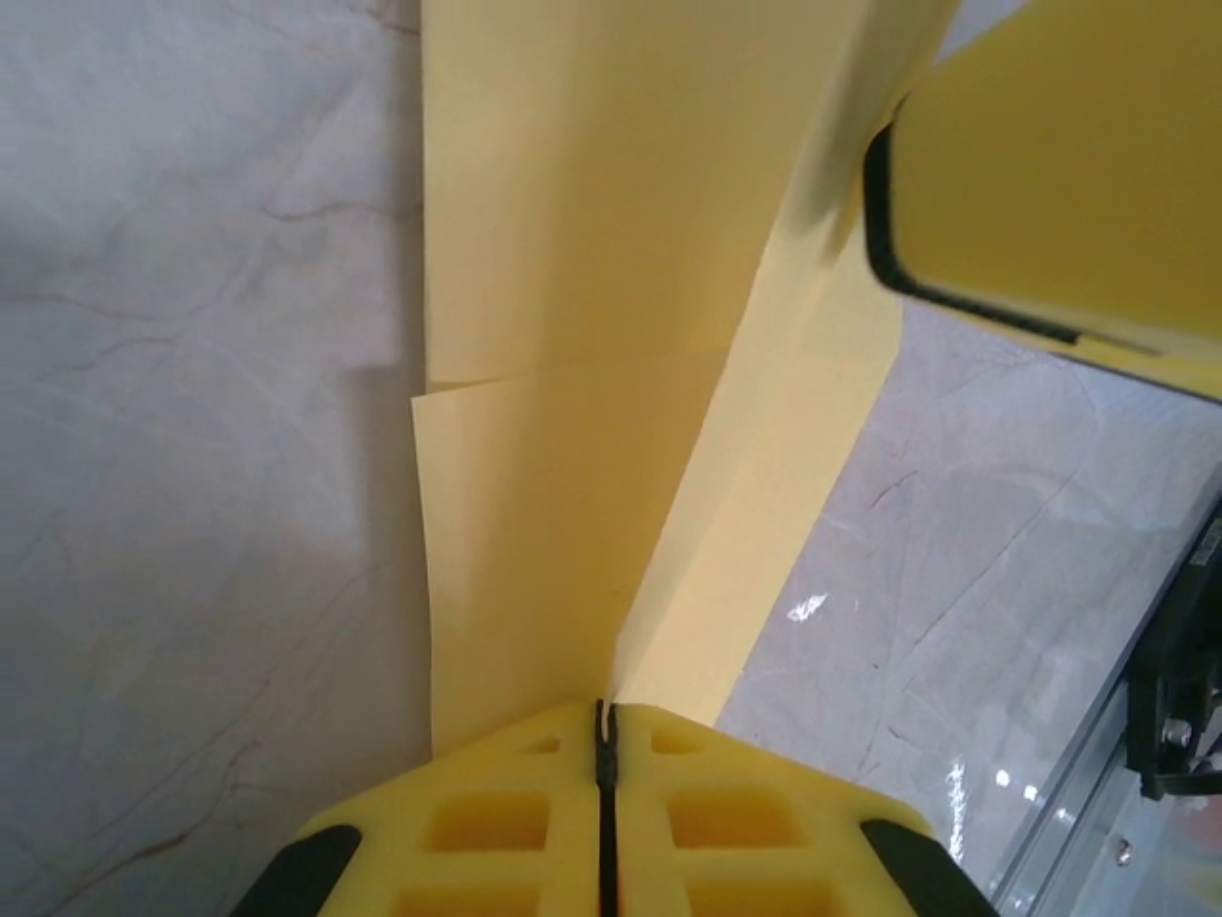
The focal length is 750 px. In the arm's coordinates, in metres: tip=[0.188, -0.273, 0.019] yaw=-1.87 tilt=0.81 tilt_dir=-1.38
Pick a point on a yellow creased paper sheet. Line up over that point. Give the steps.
Yellow creased paper sheet: pixel (634, 209)
Where the gripper would land: (582, 732)
Error right in the picture ~ 0.003 m
Error up in the picture ~ 0.065 m
Picture right, in the arm's axes = (cos(yaw), sin(yaw)) = (cos(-1.87), sin(-1.87)) = (-0.295, -0.956)
Picture up, in the arm's axes = (-sin(yaw), cos(yaw)) = (0.956, -0.295)
Move = error right * picture right + error up * picture up = 0.003 * (-0.295, -0.956) + 0.065 * (0.956, -0.295) = (0.061, -0.022) m
Goal = tip + move = (0.188, -0.273) + (0.061, -0.022) = (0.249, -0.295) m
Length of the move = sqrt(0.061**2 + (-0.022)**2) = 0.065 m
Already lined up (within 0.02 m)? 0.065 >= 0.02, so no
